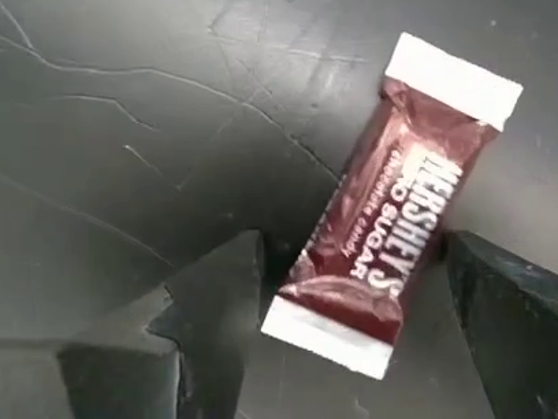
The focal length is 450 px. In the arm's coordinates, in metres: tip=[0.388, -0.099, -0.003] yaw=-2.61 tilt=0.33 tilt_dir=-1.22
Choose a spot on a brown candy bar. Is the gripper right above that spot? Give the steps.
Brown candy bar: pixel (394, 234)
Going straight down, the gripper lands at: (354, 249)
Gap right in the image ≈ 0.008 m
Gap up in the image ≈ 0.004 m
Image right, in the arm's axes = (cos(yaw), sin(yaw)) = (cos(-2.61), sin(-2.61)) = (-0.862, -0.507)
Image up, in the arm's axes = (-sin(yaw), cos(yaw)) = (0.507, -0.862)
Move = gap right * image right + gap up * image up = 0.008 * (-0.862, -0.507) + 0.004 * (0.507, -0.862) = (-0.005, -0.008) m
New position = tip + move = (0.388, -0.099) + (-0.005, -0.008) = (0.383, -0.107) m
Distance to move = sqrt((-0.005)^2 + (-0.008)^2) = 0.009 m
Lined up (within 0.02 m)? 0.009 < 0.02, so yes
